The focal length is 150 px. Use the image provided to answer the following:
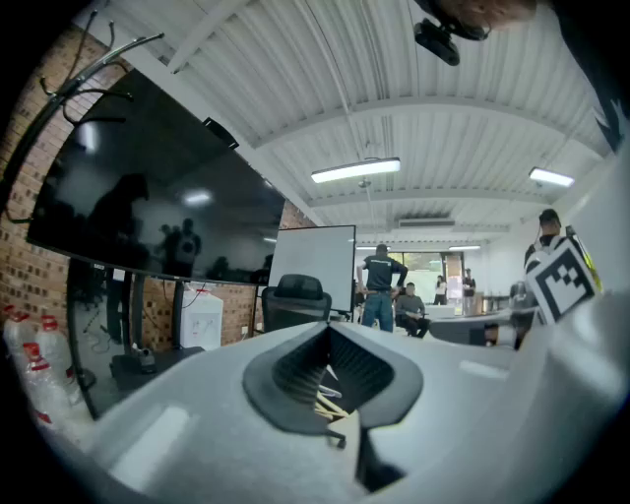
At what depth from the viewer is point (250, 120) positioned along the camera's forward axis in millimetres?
1325

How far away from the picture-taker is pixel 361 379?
68 millimetres

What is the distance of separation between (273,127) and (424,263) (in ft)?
17.56

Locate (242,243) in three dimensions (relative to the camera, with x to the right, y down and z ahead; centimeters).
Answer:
(-41.1, -4.0, 74.2)

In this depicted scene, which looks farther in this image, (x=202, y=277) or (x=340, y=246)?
(x=340, y=246)

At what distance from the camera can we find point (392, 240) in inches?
174.14

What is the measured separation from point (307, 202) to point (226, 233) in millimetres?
2555

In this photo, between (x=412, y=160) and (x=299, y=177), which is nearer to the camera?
(x=412, y=160)

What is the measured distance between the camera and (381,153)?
1.68 m

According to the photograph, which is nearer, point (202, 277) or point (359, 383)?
point (359, 383)

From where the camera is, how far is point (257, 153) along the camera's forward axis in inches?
65.37

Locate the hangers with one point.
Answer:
[332, 405]

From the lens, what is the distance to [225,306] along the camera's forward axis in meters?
1.34

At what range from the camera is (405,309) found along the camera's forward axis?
7.479 feet

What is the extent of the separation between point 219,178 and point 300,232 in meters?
1.11

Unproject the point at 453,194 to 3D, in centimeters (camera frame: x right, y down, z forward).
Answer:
(229.3, -97.4, 194.1)

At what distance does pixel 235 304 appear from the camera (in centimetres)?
145.8

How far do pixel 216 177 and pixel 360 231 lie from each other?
149.46 inches
